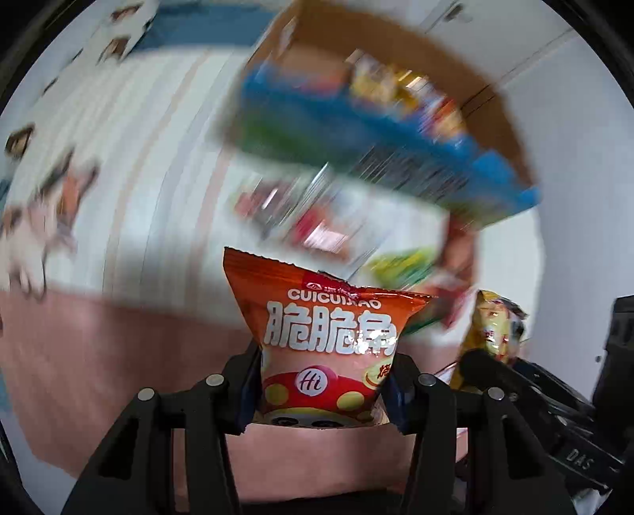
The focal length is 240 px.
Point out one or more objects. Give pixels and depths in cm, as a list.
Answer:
- blurred cardboard box (396, 106): 23.9 cm
- orange snack bag (328, 337): 8.1 cm

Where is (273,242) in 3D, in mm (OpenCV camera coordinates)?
(-41, -22, 209)

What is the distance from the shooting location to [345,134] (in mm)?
149

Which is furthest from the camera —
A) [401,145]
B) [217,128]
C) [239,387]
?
[217,128]

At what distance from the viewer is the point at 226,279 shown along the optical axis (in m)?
0.192

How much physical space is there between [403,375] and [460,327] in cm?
22.7

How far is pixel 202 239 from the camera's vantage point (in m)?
0.187

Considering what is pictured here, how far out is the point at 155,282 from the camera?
171mm

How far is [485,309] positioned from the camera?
0.154 meters

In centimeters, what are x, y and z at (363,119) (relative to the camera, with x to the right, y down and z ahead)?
(2.6, -9.1, 12.9)

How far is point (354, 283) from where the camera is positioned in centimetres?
22.6

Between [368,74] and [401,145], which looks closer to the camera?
[401,145]

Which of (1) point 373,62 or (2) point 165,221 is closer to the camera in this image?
(2) point 165,221

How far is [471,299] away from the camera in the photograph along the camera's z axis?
265 millimetres

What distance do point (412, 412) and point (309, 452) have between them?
0.205 m

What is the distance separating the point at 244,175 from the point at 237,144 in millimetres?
35

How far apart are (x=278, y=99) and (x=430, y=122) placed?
21.7cm

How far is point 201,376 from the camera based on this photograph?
0.180 m
